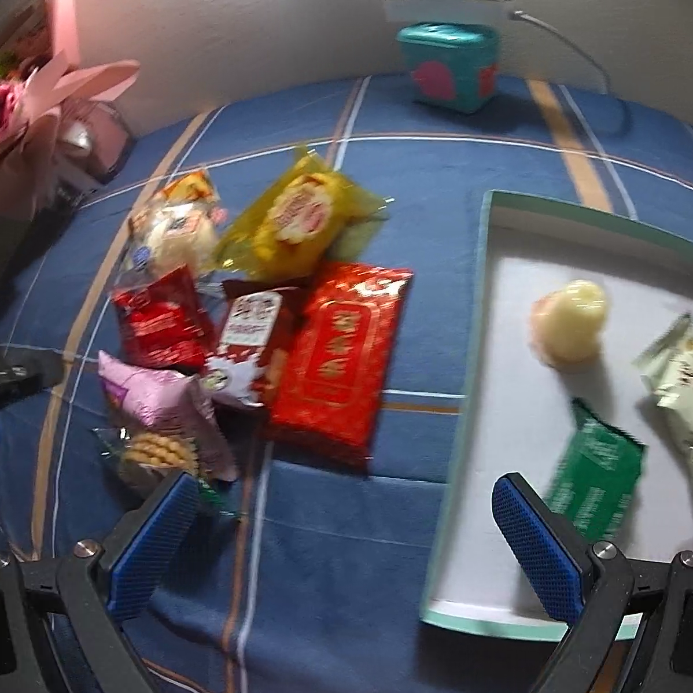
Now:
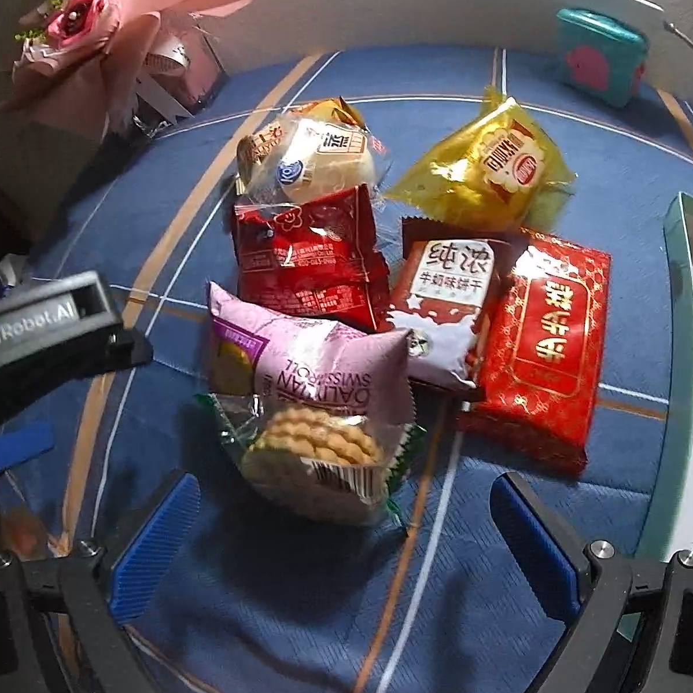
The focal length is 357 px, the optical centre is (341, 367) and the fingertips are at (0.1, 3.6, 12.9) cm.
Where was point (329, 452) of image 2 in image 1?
[156, 460]
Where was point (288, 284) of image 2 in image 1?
[145, 346]
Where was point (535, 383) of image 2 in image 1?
[318, 397]
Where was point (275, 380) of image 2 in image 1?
[131, 416]
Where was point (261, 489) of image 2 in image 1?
[135, 491]
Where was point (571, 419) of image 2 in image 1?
[348, 423]
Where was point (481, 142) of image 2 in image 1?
[275, 203]
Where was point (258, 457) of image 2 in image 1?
[124, 467]
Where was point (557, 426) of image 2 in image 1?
[335, 431]
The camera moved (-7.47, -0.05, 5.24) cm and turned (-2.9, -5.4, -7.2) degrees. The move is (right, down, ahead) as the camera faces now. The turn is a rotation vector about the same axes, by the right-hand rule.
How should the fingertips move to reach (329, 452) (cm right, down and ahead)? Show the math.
Same point in image 1: (156, 460)
Lens distortion: too large to triangulate
Depth by eye ≈ 10.8 cm
Right of the camera = (x − centre x) × depth ÷ focal length = (329 − 341) × 10.8 ÷ 357 = -0.4 cm
Down from the camera = (y − centre y) × depth ÷ focal length = (452 − 367) × 10.8 ÷ 357 = 2.6 cm
From the fingertips = (right, down, depth) − fingertips = (-0.4, 2.6, 10.8) − (0.1, 3.6, 12.9) = (-0.5, -1.0, -2.1) cm
Between the fingers? maybe
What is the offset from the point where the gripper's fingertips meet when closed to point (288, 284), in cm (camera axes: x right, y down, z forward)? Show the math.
Same point in image 1: (145, 346)
Lens distortion: too large to triangulate
Depth by eye ≈ 14.9 cm
Right of the camera ≈ -2.3 cm
Down from the camera ≈ -3.6 cm
From the fingertips = (right, down, depth) − fingertips = (-2.3, -3.6, 14.9) − (0.1, 3.6, 12.9) = (-2.4, -7.2, 2.0) cm
Between the fingers? no
